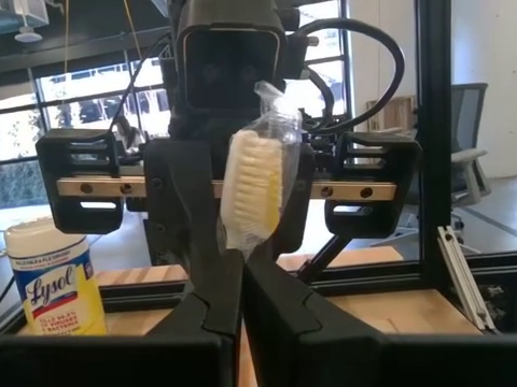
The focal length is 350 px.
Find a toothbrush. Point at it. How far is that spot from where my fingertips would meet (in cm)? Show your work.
Where the fingertips would meet: at (243, 257), depth ≈ 11.0 cm
Toothbrush: at (253, 184), depth ≈ 10.6 cm
Ahead = object depth − fingertip depth = 10.6 − 11.0 = -0.4 cm
Right of the fingertips ≈ 0.3 cm
Down from the fingertips ≈ -2.3 cm
Distance = √(ahead² + right² + down²) = √((-0.4)² + 0.3² + (-2.3)²) = 2.4 cm
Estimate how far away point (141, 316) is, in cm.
62.0
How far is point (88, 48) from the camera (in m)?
4.52
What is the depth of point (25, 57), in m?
4.65
